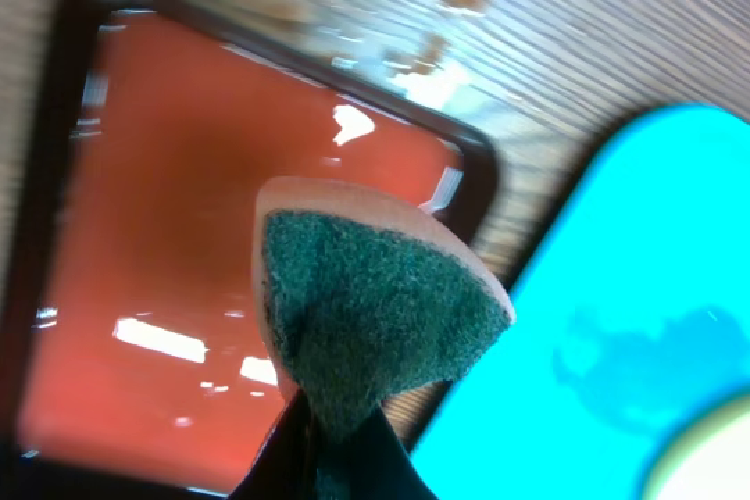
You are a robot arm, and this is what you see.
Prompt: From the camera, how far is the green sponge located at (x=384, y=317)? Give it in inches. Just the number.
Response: 3.2

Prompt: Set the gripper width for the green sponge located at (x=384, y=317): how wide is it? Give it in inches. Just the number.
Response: 1.4

